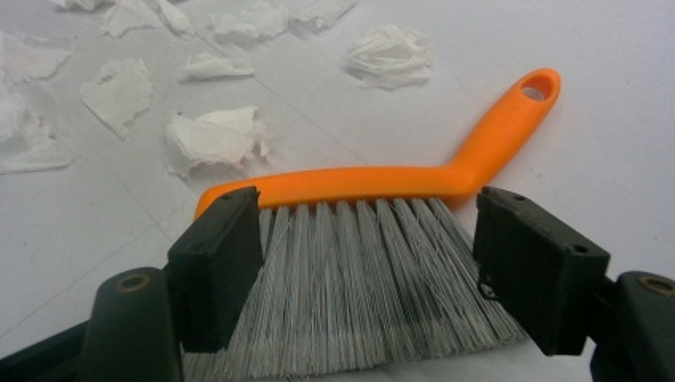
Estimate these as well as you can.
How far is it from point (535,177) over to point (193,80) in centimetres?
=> ~19.4 centimetres
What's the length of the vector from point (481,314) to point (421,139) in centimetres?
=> ~9.7 centimetres
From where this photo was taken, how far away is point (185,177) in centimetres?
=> ~16.6 centimetres
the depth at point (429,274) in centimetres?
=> ~12.9 centimetres
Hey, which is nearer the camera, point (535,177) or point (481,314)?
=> Point (481,314)
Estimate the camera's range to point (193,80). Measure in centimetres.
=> ~20.1 centimetres
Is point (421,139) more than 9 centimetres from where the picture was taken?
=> Yes
